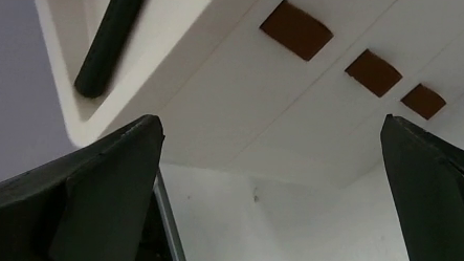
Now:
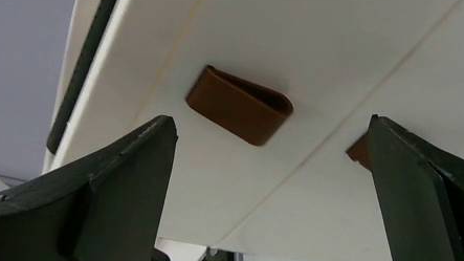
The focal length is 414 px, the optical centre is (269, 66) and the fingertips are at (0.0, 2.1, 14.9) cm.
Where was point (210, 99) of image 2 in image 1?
[279, 25]
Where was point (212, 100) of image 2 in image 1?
[280, 26]
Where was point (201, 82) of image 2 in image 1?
[275, 13]
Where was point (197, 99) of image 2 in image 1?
[269, 26]
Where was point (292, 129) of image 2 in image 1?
[320, 51]
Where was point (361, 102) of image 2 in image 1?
[369, 27]
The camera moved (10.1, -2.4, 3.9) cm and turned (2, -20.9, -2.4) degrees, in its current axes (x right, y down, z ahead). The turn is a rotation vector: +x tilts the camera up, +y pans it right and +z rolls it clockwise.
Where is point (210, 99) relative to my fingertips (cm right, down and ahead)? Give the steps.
Match in image 1: (279, 25)
Lens distortion: small
Without the rotation = (279, 25) rotated by (-2, 20.9, 2.4) degrees = (440, 41)
Disparity in x = 440 - 210 = 230 px
Pixels from centre = 440 - 269 = 171 px
Depth = (focal length * move right - pixels from centre * move ahead) / disparity = (414 * 10.1 - 171 * 3.9) / 230 = (4181.4 - 666.9) / 230 = 3514.5 / 230 = 15.3 cm
Right of the camera = (x - centre x) * depth / focal length = (210 - 269) * 15.3 / 414 = -2.2 cm
Down from the camera = (y - centre y) * depth / focal length = (99 - 66) * 15.3 / 414 = 1.2 cm
From the fingertips = (right, down, depth) - fingertips = (-2.2, 1.2, 15.3) - (0.0, 2.1, 14.9) = (-2.2, -0.9, 0.4) cm
Between the fingers? maybe
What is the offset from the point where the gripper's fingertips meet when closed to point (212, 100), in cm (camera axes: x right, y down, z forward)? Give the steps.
Match in image 1: (280, 26)
Lens distortion: small
Without the rotation = (280, 26) rotated by (-2, 20.9, 2.4) degrees = (441, 42)
Disparity in x = 441 - 212 = 229 px
Pixels from centre = 441 - 269 = 172 px
Depth = (focal length * move right - pixels from centre * move ahead) / disparity = (414 * 10.1 - 172 * 3.9) / 229 = (4181.4 - 670.8) / 229 = 3510.6 / 229 = 15.3 cm
Right of the camera = (x - centre x) * depth / focal length = (212 - 269) * 15.3 / 414 = -2.1 cm
Down from the camera = (y - centre y) * depth / focal length = (100 - 66) * 15.3 / 414 = 1.3 cm
From the fingertips = (right, down, depth) - fingertips = (-2.1, 1.3, 15.3) - (0.0, 2.1, 14.9) = (-2.1, -0.8, 0.4) cm
Between the fingers? maybe
